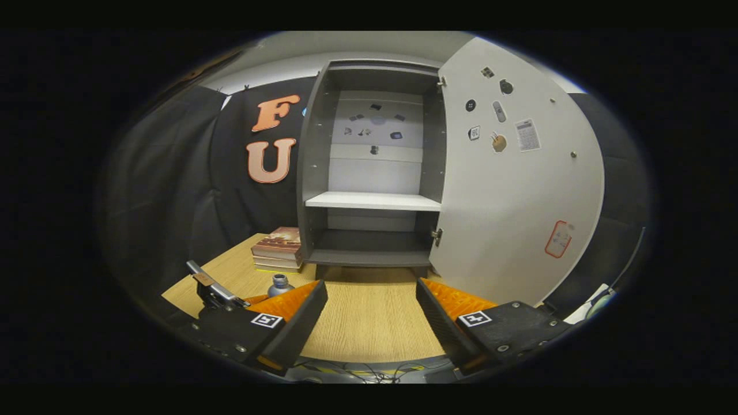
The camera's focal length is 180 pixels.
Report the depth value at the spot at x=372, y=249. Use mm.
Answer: 619 mm.
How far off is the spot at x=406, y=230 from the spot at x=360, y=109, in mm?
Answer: 702 mm.
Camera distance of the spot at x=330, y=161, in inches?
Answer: 28.2 in.
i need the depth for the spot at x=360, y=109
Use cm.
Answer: 63.1 cm.
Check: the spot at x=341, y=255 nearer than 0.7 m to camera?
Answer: Yes.
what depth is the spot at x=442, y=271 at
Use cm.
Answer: 43.7 cm.
